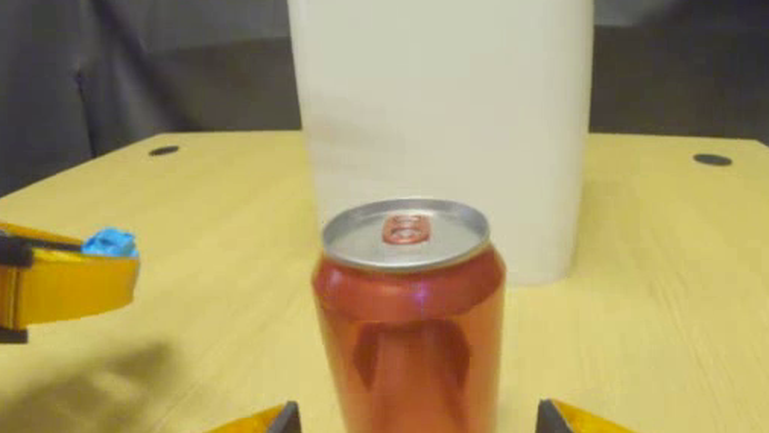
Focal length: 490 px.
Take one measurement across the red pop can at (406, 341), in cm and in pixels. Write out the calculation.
Actual span ≈ 5.8 cm
Edge pixels: (324, 341), (500, 341)
Apparent span = 500 - 324 = 176 px
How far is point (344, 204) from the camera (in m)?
0.327
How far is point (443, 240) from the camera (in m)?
0.152
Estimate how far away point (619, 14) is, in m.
0.649
